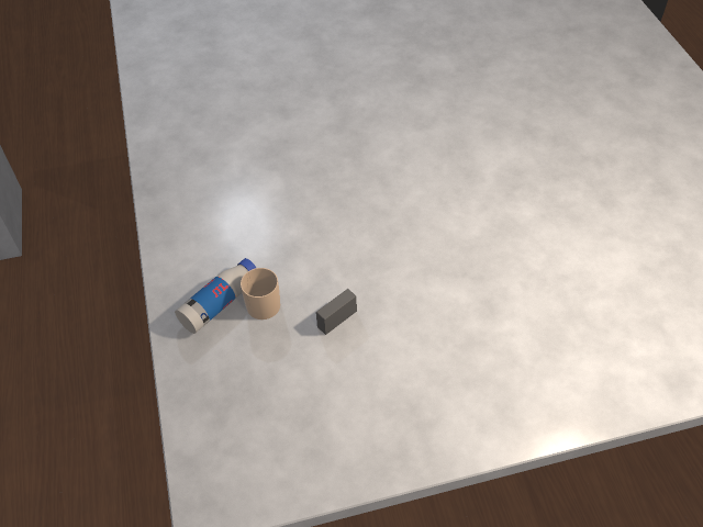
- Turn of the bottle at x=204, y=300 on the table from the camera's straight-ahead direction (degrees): 42
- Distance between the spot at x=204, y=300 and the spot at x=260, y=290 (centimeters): 9
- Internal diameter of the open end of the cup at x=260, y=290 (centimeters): 5
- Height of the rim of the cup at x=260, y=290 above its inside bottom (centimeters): 5
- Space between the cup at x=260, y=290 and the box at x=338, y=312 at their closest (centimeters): 6
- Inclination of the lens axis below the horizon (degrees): 51
